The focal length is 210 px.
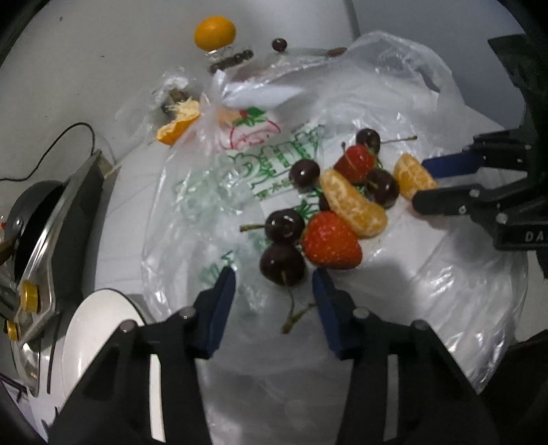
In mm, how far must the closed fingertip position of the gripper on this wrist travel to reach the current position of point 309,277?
24

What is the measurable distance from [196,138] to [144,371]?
0.161m

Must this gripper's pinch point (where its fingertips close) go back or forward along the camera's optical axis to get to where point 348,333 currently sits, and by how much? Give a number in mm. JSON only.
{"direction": "back", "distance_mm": 65}

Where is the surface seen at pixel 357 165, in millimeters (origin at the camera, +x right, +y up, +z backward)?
(64, 43, -148)

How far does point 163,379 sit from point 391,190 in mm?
162

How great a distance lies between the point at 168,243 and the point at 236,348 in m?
0.085

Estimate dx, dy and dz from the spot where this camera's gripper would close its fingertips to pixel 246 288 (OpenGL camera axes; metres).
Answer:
(-0.018, -0.011, -0.008)

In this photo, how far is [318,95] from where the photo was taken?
0.184 meters

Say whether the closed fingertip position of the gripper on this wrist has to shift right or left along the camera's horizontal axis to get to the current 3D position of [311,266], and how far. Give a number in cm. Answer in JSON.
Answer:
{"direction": "right", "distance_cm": 2.5}

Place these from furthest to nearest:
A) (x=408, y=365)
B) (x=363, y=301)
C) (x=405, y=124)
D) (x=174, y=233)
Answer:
1. (x=405, y=124)
2. (x=174, y=233)
3. (x=363, y=301)
4. (x=408, y=365)

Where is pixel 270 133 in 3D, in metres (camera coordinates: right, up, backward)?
(-0.003, 0.084, -0.190)

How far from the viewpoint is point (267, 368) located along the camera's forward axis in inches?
3.94

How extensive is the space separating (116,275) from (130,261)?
2.8 cm

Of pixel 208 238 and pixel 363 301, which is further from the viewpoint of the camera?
pixel 208 238

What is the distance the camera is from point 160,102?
1.172ft

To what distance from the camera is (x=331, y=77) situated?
160mm

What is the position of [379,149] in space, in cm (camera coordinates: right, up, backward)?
(9.9, 6.7, -17.0)

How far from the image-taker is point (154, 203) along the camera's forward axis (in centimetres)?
14.9

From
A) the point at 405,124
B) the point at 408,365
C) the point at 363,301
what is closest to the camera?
the point at 408,365

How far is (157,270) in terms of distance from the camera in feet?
0.368

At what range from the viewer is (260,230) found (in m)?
0.165

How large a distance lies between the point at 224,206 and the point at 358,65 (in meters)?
0.185

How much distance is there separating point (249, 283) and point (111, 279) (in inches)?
7.21

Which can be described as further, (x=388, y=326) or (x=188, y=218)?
(x=188, y=218)

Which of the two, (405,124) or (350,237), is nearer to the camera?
(350,237)

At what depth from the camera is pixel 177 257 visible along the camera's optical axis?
5.54 inches

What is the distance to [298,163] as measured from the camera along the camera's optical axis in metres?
0.168
